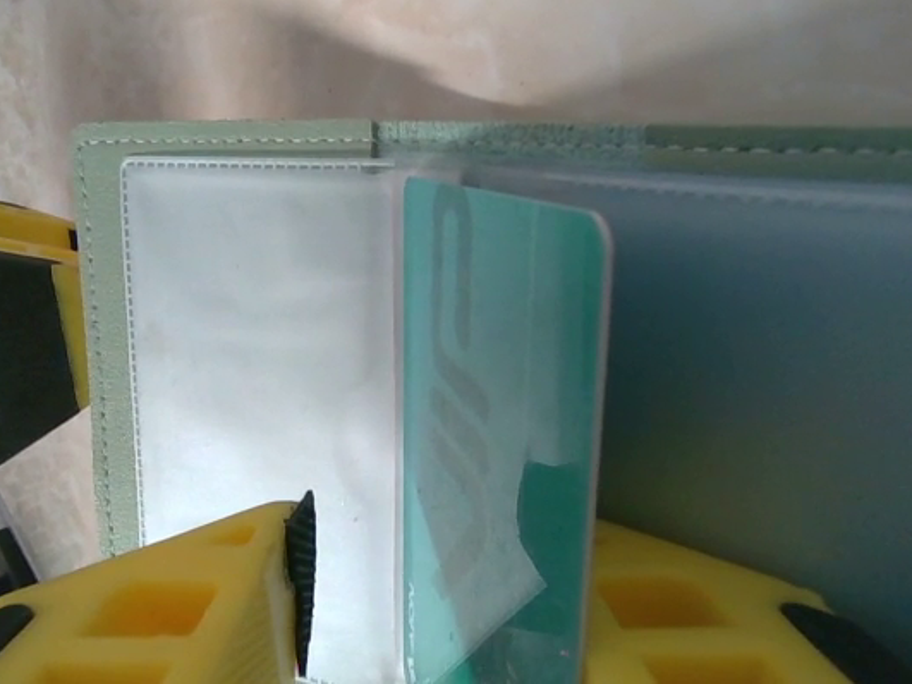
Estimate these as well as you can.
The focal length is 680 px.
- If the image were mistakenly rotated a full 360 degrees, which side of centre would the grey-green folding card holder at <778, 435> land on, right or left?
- right
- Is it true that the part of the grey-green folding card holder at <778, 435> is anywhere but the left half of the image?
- yes
